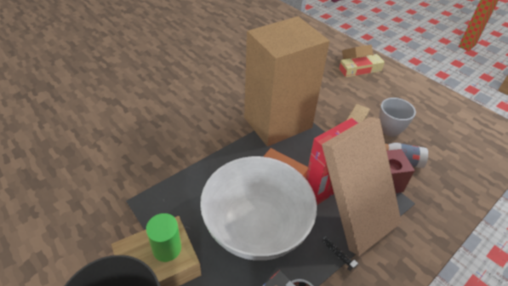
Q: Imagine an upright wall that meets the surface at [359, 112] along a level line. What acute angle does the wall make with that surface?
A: Approximately 90 deg
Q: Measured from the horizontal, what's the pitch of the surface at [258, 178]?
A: Approximately 57 deg
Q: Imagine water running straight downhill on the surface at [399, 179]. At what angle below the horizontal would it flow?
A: Approximately 90 deg
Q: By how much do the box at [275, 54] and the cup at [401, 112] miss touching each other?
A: Approximately 6in
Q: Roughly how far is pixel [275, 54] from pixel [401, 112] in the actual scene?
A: Approximately 15in
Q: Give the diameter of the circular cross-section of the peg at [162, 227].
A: Approximately 2in
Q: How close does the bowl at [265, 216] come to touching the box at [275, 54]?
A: Approximately 4in
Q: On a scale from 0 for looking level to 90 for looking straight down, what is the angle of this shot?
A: Approximately 48 deg
